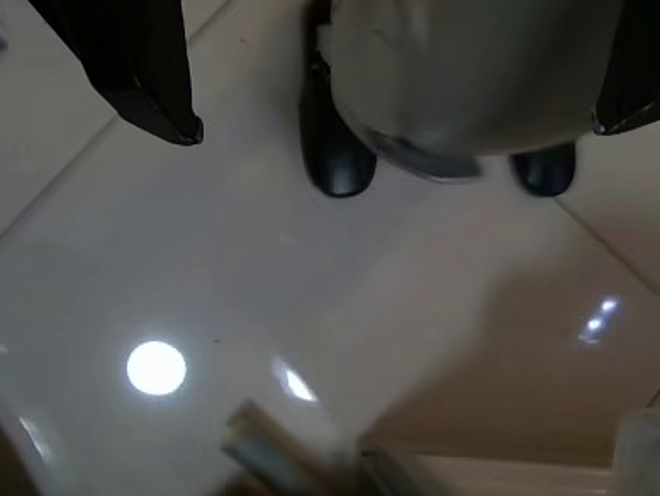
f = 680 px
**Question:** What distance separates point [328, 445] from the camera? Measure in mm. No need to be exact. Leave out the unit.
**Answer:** 627

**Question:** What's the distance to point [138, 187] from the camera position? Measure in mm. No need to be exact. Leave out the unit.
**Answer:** 602

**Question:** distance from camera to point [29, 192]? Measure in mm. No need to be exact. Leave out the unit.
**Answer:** 586

